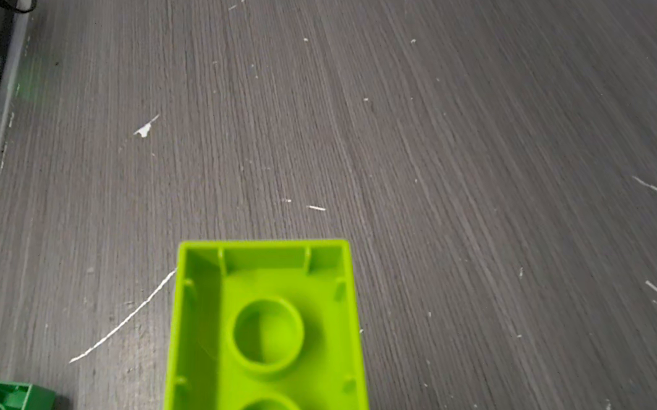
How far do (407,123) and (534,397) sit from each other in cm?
15.2

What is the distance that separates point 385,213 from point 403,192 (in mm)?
16

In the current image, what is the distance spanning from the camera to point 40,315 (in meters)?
0.20

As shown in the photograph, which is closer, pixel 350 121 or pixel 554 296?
pixel 554 296

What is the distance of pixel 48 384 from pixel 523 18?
13.90 inches

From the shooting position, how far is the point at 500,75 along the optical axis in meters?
0.28

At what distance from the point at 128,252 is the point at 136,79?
13.1cm

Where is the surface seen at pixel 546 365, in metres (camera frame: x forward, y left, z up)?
(0.191, -0.095, -0.067)

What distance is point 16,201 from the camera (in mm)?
241

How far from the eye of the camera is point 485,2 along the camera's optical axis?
0.32 meters

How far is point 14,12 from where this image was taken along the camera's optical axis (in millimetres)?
308

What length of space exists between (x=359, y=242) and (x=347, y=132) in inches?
2.81

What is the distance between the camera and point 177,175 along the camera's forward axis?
24.8 cm

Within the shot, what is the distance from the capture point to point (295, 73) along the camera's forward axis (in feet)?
0.95

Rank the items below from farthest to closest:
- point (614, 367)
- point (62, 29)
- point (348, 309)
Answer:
point (62, 29)
point (614, 367)
point (348, 309)

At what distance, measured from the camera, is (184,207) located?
236 mm

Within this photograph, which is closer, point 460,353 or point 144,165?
point 460,353

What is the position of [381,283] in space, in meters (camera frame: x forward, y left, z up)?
(0.211, -0.025, -0.037)

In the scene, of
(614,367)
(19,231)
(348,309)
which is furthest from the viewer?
(19,231)

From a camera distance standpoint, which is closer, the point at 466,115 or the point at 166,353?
the point at 166,353

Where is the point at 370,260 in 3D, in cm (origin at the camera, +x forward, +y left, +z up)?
(21.7, -2.0, -2.8)

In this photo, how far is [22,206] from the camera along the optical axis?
239mm

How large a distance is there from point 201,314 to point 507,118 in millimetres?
237
